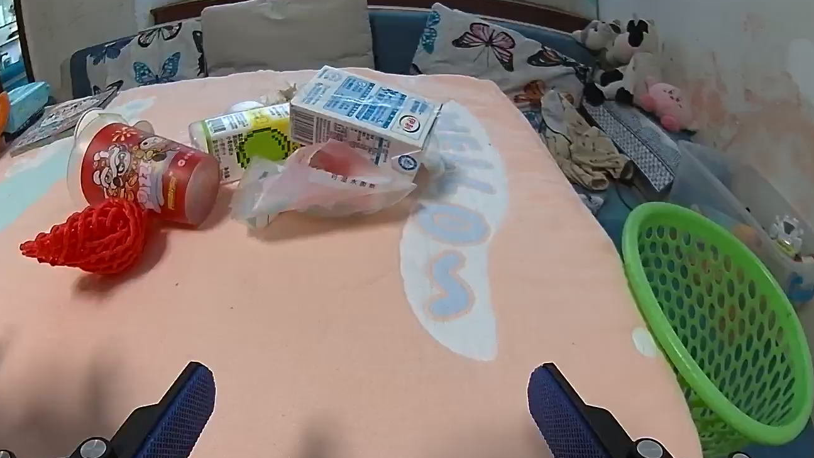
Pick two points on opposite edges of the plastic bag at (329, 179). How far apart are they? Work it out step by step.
Real span ≈ 11.9 cm
Edges: (235, 192), (395, 171)
Apparent span = √((395 - 235)² + (192 - 171)²) = 161 px
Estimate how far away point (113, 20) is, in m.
1.211
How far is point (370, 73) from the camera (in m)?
0.573
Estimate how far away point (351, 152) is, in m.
0.276
